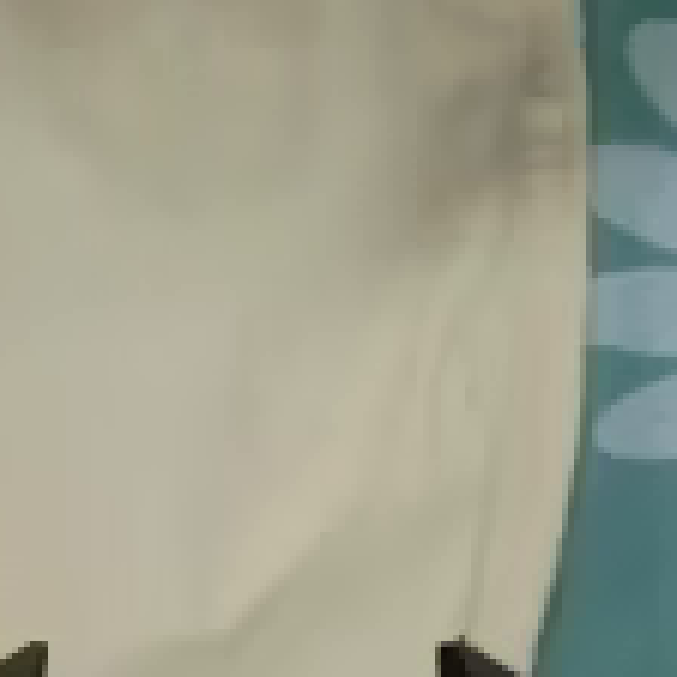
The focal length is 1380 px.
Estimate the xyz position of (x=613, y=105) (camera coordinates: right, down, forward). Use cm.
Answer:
(4.0, -3.4, 20.8)

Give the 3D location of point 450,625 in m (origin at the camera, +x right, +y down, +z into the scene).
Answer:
(0.020, 0.052, 0.249)

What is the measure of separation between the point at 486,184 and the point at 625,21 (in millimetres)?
32

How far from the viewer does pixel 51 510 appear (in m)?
0.279

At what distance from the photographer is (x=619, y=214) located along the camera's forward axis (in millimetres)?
212

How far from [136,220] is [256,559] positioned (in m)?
0.068

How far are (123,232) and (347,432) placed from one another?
0.054 metres

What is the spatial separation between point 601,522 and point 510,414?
0.91 inches

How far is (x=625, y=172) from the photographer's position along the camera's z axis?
210mm

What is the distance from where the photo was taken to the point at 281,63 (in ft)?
0.747

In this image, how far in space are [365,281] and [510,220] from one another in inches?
1.09

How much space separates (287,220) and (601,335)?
0.056 metres

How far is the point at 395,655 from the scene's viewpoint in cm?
25.6

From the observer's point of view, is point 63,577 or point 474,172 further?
point 63,577

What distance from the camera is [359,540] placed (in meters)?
0.252

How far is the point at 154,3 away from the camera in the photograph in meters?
0.233

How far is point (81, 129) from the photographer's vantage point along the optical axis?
247 millimetres

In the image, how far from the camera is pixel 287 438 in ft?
0.826

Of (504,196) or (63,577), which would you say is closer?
(504,196)

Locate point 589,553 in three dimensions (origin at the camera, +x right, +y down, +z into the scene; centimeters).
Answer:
(4.2, 3.6, 23.3)
